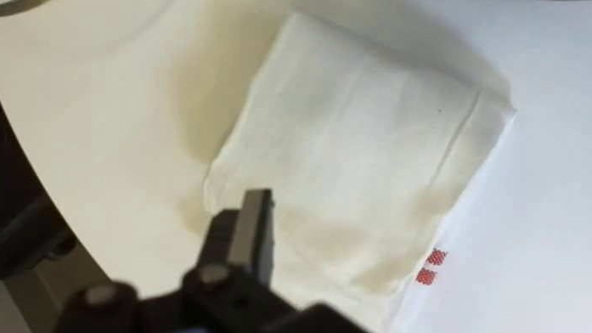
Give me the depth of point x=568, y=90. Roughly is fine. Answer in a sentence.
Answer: The estimated depth of point x=568, y=90 from the camera is 35 cm.
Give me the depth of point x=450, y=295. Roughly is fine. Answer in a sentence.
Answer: The estimated depth of point x=450, y=295 from the camera is 38 cm.
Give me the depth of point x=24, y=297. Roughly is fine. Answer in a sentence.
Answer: The estimated depth of point x=24, y=297 from the camera is 160 cm.
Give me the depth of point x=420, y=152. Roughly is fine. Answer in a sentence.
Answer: The estimated depth of point x=420, y=152 from the camera is 35 cm.
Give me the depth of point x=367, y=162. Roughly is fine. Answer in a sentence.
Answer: The estimated depth of point x=367, y=162 from the camera is 36 cm.
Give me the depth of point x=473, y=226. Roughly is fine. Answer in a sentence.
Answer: The estimated depth of point x=473, y=226 from the camera is 37 cm.
